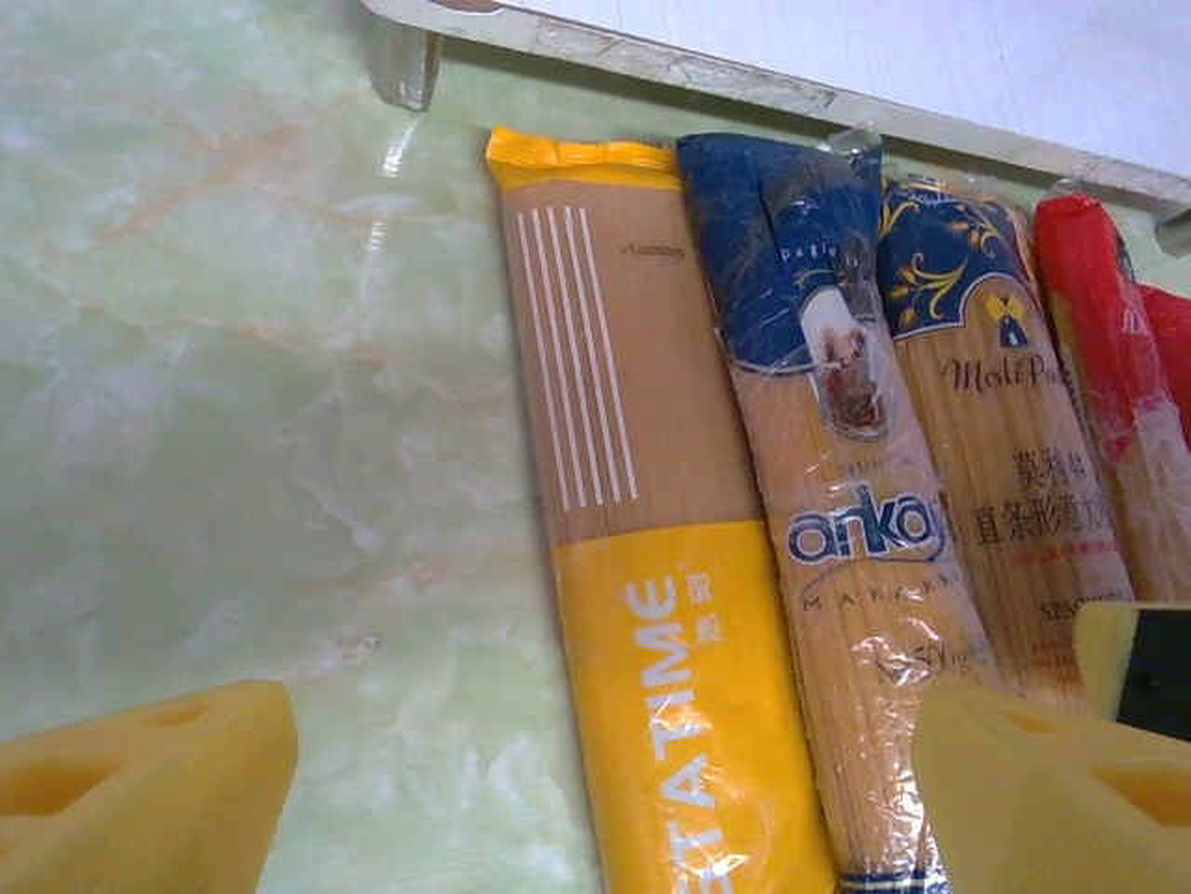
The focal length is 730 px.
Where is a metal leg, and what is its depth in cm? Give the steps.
Pixel: (402, 51)
Edges: (367, 55), (436, 74)
Span in pixels = sqrt((436 - 367)**2 + (74 - 55)**2) = 72 px
Physical span ~ 2.6 cm
Distance = focal length * physical span / span in pixels = 730 * 2.6 / 72 = 26.4 cm
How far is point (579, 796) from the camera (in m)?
0.231
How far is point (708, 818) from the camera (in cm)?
21.4
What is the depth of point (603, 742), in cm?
22.2
